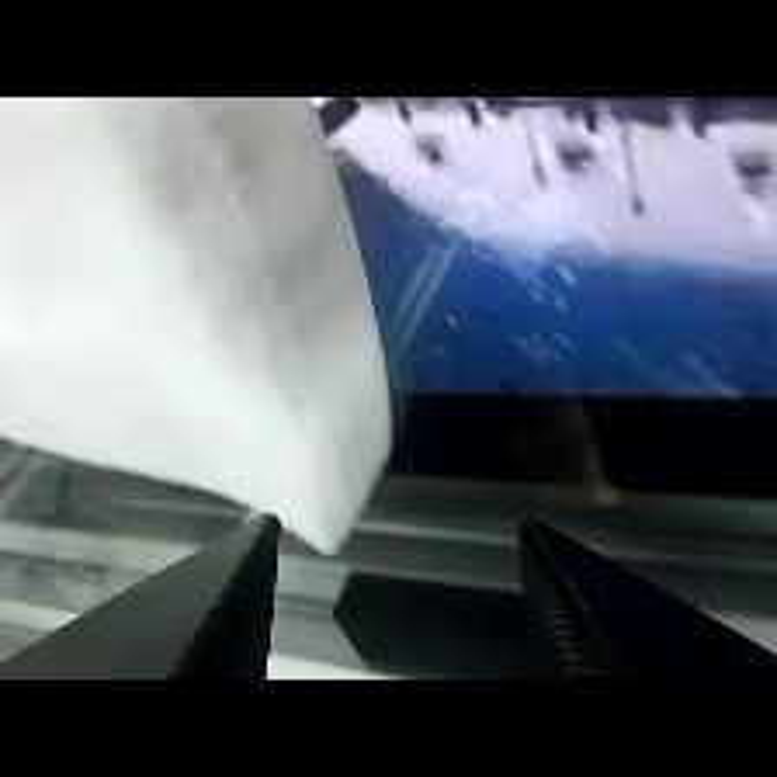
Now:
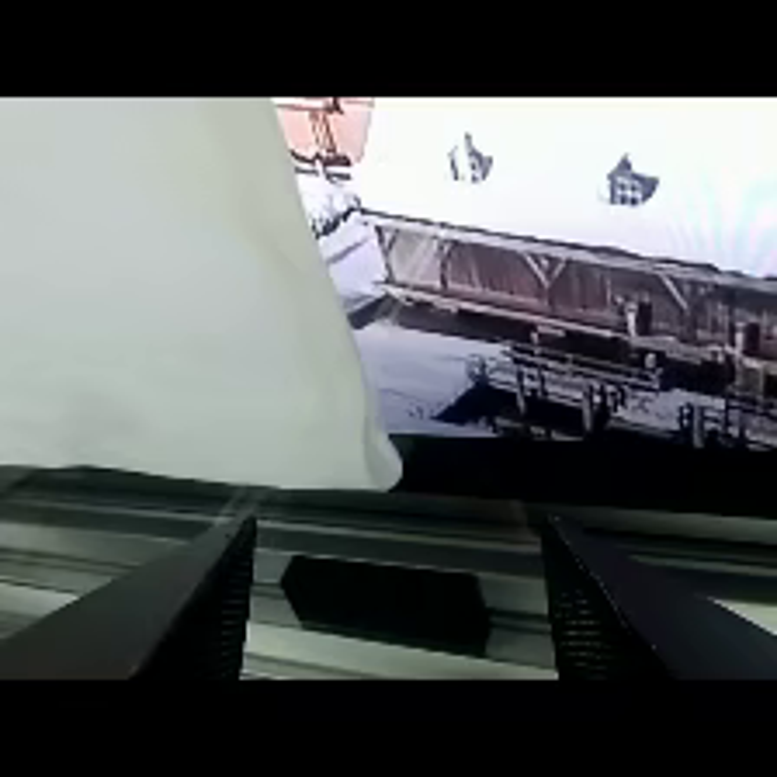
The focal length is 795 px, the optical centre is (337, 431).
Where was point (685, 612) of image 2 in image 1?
on the gripper
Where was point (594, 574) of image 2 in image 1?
on the gripper
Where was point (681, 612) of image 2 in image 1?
on the gripper
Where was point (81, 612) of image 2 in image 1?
on the gripper
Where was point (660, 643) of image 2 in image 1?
on the gripper
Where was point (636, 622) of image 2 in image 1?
on the gripper
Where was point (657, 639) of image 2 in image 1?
on the gripper
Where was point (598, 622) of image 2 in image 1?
on the gripper
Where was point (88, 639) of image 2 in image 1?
on the gripper
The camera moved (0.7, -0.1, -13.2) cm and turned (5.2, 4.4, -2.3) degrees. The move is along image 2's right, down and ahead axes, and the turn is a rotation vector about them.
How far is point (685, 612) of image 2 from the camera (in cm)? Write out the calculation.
Same point in image 1: it moves with the camera, so can't triangulate
Depth by eye ≈ 12.5 cm
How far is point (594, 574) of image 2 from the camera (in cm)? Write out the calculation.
Same point in image 1: it moves with the camera, so can't triangulate
Depth by eye ≈ 14.4 cm
